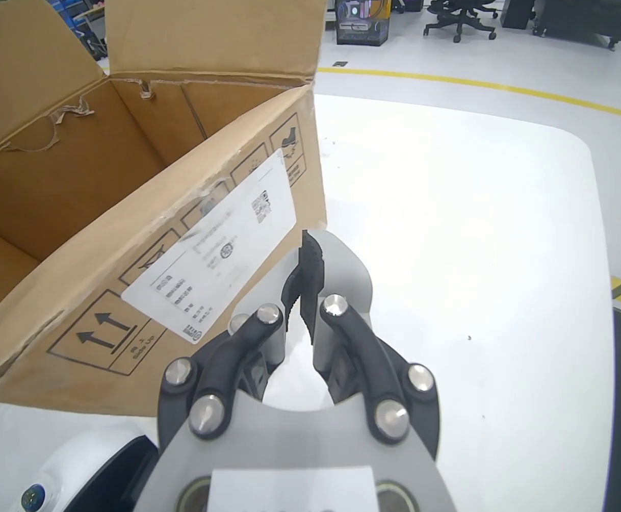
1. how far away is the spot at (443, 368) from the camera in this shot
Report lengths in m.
0.206 metres
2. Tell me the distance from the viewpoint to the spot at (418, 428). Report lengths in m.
0.063 metres
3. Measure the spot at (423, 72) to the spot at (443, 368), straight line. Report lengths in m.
2.289 metres
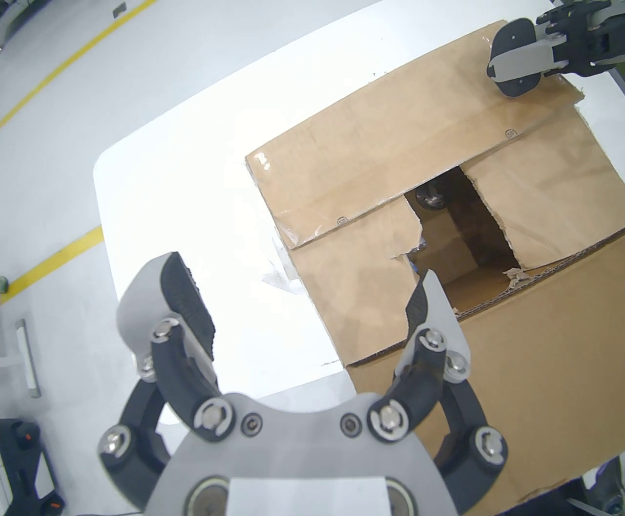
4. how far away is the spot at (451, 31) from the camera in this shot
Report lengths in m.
0.374 metres
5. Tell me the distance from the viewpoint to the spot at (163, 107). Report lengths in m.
1.220 metres
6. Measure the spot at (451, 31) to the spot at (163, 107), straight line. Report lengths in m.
1.393 metres
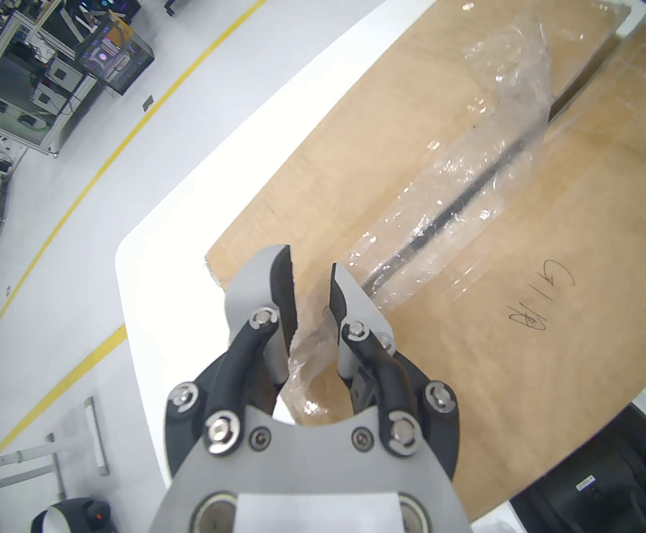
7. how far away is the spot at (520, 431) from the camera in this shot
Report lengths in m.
0.107 metres
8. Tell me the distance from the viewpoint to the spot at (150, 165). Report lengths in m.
1.589 metres
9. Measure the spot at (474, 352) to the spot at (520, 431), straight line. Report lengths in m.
0.042 metres
